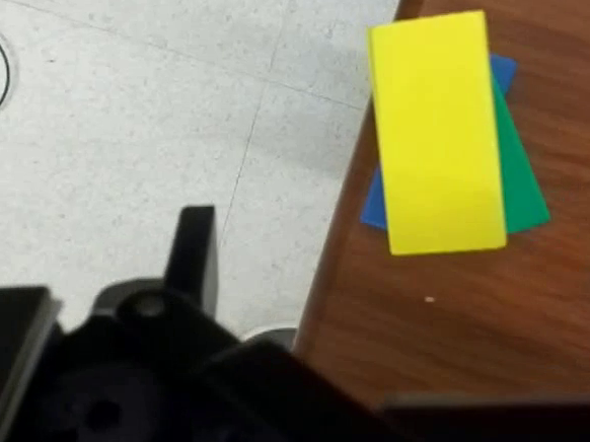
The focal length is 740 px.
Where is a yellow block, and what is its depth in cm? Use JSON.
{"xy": [439, 134], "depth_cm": 18.5}
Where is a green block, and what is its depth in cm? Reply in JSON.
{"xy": [520, 180], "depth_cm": 19.6}
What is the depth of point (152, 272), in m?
1.105
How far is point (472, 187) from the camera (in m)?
0.185
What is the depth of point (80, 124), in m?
1.094
